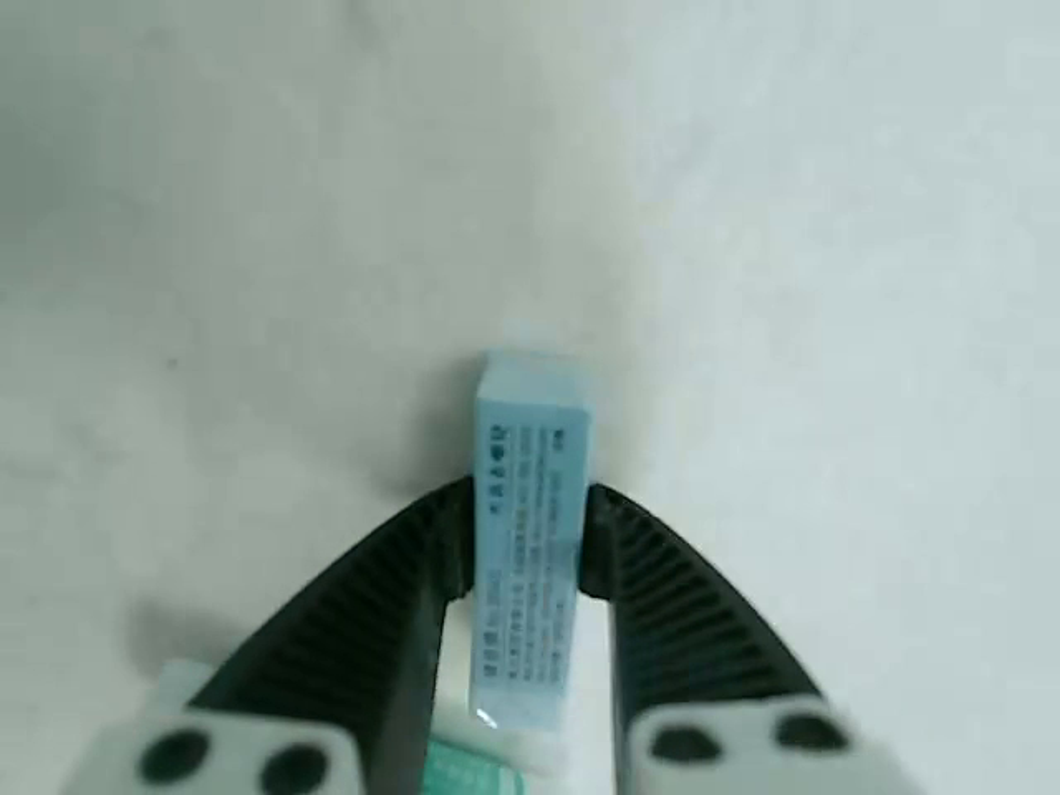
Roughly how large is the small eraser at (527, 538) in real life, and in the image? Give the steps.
Real size ≈ 7.5 cm
Edges: (519, 731), (536, 354)
Size in pixels = √((536 − 519)² + (731 − 354)²) = 377 px
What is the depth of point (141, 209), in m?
0.13
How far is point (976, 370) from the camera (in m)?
0.15
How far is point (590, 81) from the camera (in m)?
0.12
